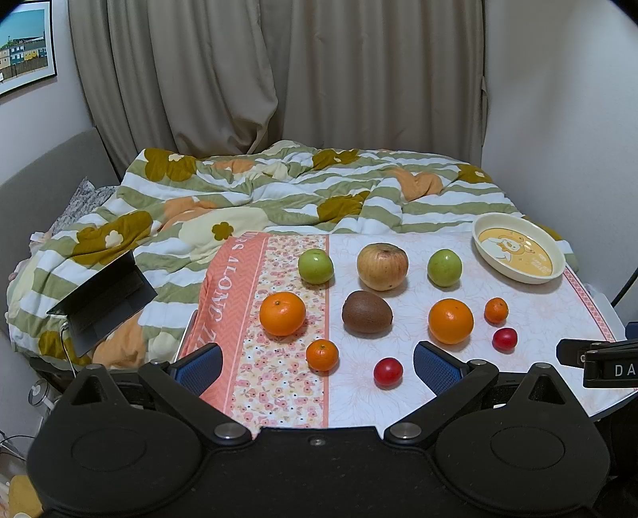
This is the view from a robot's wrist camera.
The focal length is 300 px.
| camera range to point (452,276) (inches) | 15.9 |
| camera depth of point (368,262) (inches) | 15.7 |
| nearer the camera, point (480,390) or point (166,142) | point (480,390) |
